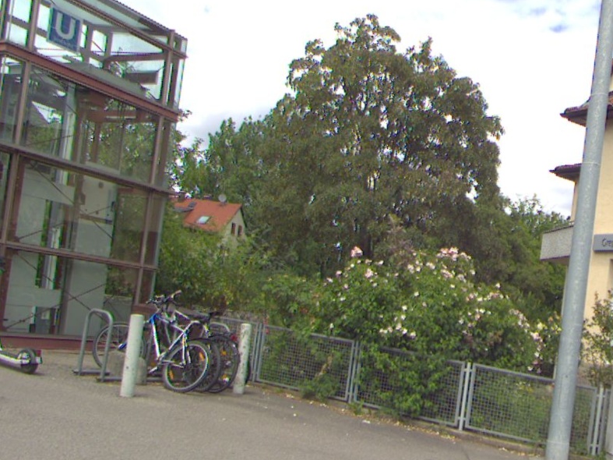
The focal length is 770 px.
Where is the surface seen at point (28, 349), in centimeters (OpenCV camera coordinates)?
(-300, 130, 916)

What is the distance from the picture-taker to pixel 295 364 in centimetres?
1176

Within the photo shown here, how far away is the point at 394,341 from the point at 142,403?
324 centimetres

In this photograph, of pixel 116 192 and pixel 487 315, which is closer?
pixel 487 315

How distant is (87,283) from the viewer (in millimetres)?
12248

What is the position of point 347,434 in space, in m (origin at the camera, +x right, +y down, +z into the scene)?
(0.46, 2.19, 8.48)

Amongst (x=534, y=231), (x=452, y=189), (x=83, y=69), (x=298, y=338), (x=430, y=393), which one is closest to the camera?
(x=430, y=393)

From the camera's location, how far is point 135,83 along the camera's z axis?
12888 mm

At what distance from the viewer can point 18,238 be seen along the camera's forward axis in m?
11.0

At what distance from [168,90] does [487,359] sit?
255 inches

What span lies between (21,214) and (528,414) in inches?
289

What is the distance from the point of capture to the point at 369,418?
32.4 ft

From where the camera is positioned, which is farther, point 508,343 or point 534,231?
point 534,231

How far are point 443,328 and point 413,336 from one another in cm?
43

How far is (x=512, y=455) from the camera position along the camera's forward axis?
870 cm

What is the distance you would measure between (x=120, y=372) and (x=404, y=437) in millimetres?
3567

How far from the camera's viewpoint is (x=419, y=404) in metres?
9.61

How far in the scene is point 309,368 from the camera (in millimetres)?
11807

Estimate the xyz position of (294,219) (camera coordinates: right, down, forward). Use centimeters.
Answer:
(-53, -55, 4491)

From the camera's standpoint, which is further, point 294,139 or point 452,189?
point 294,139

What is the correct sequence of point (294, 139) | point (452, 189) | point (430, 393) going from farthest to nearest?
point (294, 139)
point (452, 189)
point (430, 393)

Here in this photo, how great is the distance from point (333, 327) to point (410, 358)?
140 cm

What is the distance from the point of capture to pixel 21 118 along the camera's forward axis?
36.0 ft
